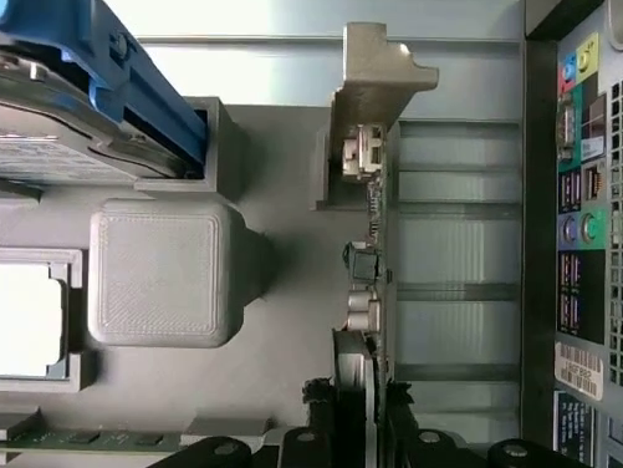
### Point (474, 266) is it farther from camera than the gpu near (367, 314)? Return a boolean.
true

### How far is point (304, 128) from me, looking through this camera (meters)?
about 0.236 m

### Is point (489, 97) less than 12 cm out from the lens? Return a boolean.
false

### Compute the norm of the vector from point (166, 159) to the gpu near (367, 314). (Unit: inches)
about 3.5 in

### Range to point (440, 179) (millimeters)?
about 239 mm

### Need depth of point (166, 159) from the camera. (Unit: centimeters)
about 17.5 cm

